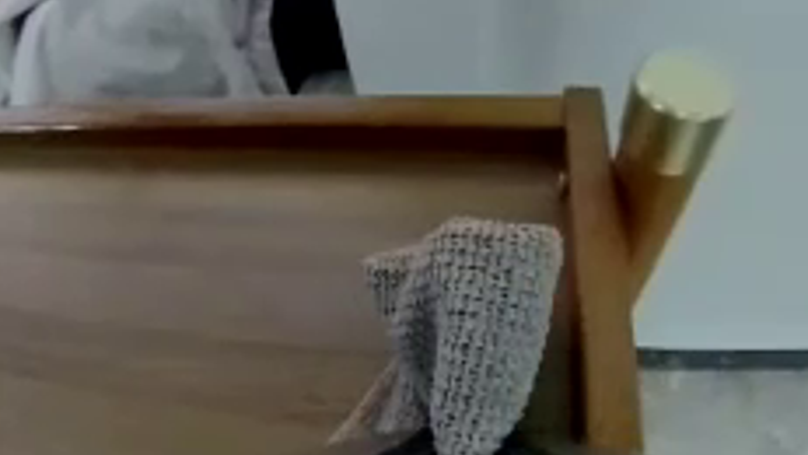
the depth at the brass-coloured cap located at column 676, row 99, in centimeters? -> The camera is 11.1 cm from the brass-coloured cap located at column 676, row 99.
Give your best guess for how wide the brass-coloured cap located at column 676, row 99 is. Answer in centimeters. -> Around 2.2 cm, I'd say.
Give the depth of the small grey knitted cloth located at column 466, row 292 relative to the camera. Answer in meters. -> 0.097 m.
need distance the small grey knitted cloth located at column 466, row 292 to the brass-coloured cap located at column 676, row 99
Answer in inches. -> Roughly 2.4 in.
